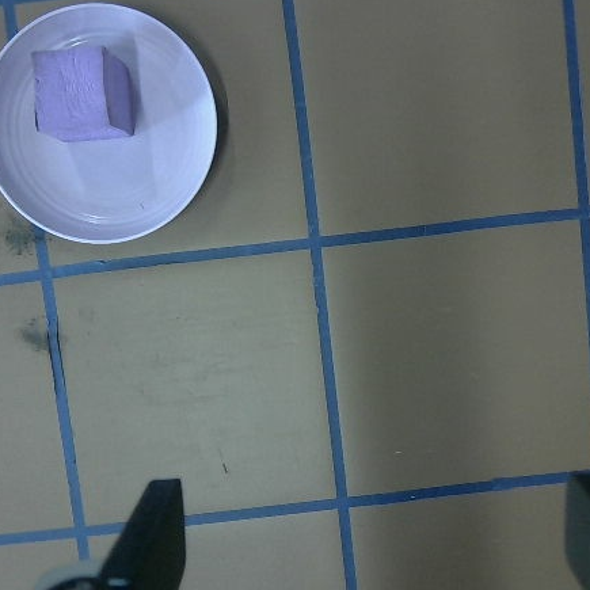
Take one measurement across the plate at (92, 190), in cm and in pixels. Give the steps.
True size ≈ 19.5 cm
Edge pixels: (44, 15), (151, 230)
Size in pixels = √((151 - 44)² + (230 - 15)²) = 240 px
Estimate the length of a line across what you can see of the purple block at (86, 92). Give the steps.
True size ≈ 7.4 cm
Edge pixels: (35, 96), (129, 90)
Size in pixels = √((129 - 35)² + (96 - 90)²) = 94 px
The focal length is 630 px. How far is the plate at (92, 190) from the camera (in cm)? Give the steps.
Depth = focal length · true size / size in pixels = 630 · 19.5 / 240 = 51.2 cm
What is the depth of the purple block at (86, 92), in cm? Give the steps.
Depth = focal length · true size / size in pixels = 630 · 7.4 / 94 = 49.6 cm
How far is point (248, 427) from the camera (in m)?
0.563
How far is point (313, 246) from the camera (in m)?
0.554
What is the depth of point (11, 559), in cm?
56.8
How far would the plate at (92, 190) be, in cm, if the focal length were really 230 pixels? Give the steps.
Depth = focal length · true size / size in pixels = 230 · 19.5 / 240 = 18.7 cm
